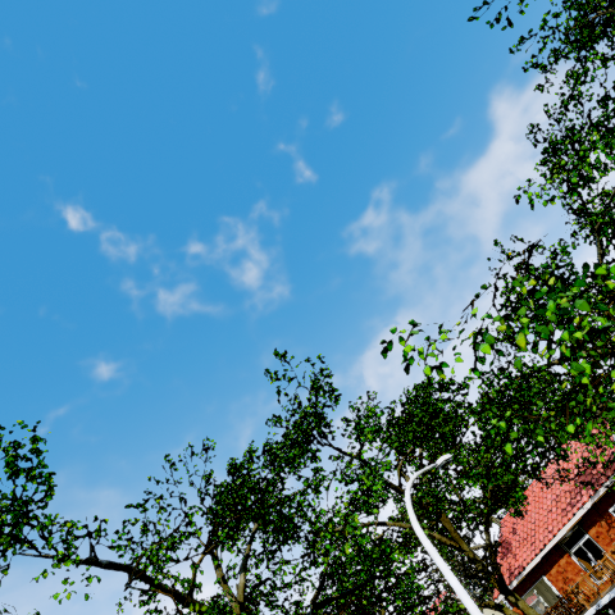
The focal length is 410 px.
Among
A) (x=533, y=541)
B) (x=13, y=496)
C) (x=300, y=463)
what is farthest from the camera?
(x=533, y=541)

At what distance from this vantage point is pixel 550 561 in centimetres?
2545

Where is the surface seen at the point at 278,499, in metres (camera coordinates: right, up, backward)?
(-0.98, -6.52, -14.69)

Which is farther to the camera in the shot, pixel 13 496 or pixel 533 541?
pixel 533 541

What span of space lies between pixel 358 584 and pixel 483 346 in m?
11.6

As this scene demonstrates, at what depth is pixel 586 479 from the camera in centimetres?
2354

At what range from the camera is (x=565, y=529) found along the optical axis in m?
23.8

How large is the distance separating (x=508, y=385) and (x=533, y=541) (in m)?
20.6

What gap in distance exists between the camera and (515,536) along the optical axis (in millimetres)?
29502

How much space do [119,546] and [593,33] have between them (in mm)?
19102

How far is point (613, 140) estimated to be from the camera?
6.86 metres

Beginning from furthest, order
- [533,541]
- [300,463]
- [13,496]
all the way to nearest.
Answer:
[533,541]
[300,463]
[13,496]

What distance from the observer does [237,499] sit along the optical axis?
1429cm

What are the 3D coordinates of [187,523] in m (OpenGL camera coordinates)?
(-2.96, -5.30, -10.65)

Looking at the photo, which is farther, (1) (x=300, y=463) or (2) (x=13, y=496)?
(1) (x=300, y=463)

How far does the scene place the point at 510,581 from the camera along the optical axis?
27.0 metres

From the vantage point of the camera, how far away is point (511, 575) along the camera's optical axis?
2717 cm

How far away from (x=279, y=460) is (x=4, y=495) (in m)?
7.28

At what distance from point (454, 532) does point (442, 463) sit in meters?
9.82

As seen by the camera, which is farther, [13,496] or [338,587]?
[338,587]

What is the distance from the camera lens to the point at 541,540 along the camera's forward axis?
1005 inches

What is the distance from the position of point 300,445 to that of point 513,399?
670 cm

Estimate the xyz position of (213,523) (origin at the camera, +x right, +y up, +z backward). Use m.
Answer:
(-3.37, -7.68, -15.43)
